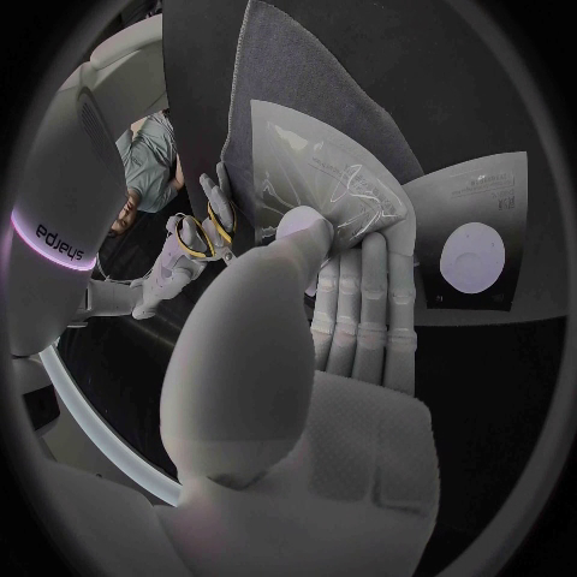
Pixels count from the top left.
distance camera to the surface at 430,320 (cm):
22
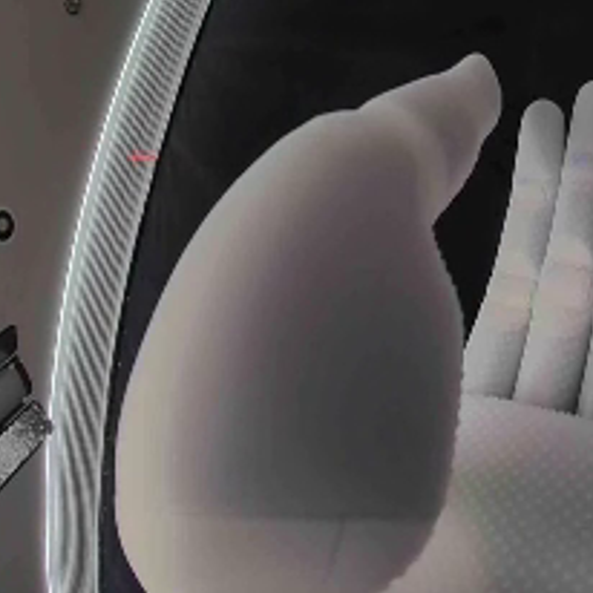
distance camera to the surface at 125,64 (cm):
127
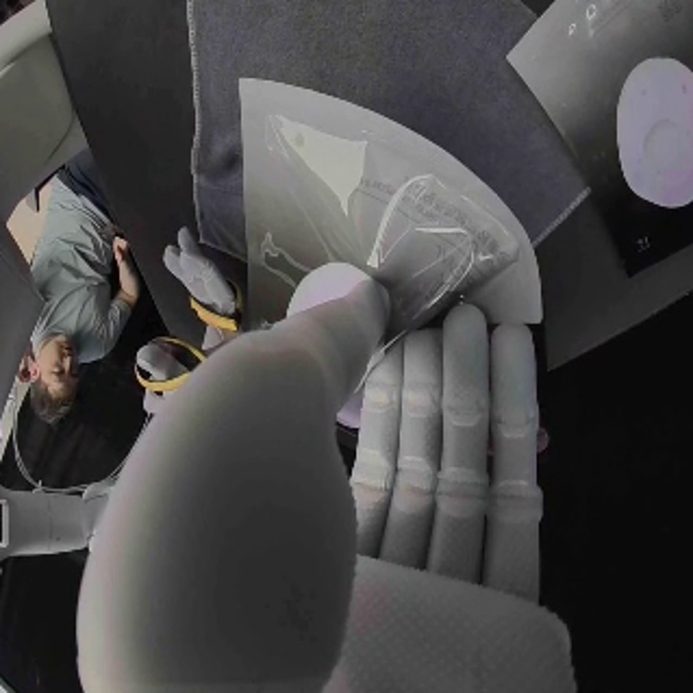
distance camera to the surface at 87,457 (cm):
89
